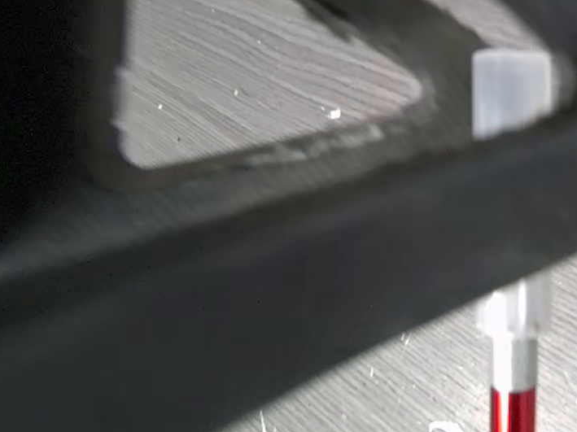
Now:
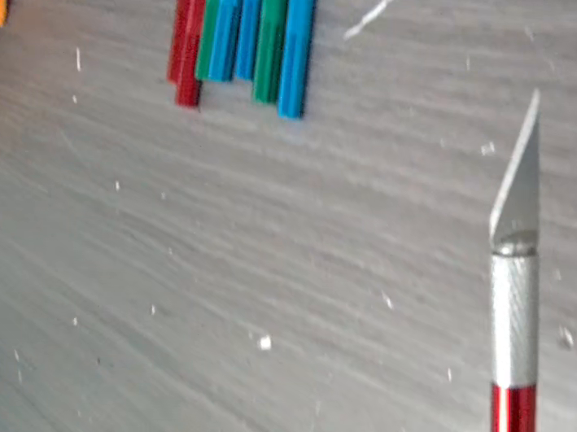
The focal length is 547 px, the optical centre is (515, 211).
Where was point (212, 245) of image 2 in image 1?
[298, 35]
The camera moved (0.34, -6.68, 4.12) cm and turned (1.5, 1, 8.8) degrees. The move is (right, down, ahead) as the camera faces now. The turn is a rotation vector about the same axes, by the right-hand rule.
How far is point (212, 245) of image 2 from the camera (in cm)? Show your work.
Same point in image 1: (298, 35)
Lens distortion: small, but non-square pixels can throw off triangulation
Depth ≈ 21.9 cm
